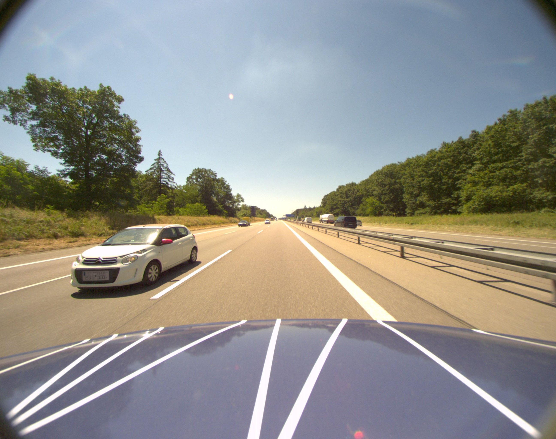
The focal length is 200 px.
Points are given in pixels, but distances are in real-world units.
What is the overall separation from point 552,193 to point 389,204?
40.4m

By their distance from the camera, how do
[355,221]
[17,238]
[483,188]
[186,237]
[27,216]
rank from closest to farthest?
[186,237] → [17,238] → [27,216] → [355,221] → [483,188]

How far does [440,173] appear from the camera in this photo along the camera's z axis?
4415 centimetres

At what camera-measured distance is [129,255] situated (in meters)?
4.62

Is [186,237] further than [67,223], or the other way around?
[67,223]

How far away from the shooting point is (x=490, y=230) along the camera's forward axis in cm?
2261

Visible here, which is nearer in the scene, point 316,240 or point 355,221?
point 316,240

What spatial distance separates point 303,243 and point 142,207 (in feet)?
97.4

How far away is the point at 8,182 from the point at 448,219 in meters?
50.2

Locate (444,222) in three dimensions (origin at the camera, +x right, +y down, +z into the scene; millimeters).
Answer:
(25887, 98, 30577)

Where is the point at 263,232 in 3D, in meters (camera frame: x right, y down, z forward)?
(-1.92, 1.30, 23.46)

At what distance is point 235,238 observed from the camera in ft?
56.1

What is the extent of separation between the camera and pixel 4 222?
1229 cm

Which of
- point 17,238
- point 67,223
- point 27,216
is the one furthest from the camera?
point 67,223

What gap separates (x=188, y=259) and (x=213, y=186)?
2620 inches

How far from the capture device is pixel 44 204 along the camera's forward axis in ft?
58.7

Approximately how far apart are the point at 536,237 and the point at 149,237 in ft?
97.9

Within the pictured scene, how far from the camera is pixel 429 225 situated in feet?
106

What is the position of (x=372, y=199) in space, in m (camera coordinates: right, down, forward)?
(34.71, -8.15, 72.72)

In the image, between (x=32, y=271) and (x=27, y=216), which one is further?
(x=27, y=216)

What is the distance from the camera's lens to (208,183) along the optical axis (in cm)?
6860

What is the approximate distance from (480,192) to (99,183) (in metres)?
55.0

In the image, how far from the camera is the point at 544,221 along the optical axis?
62.8 ft
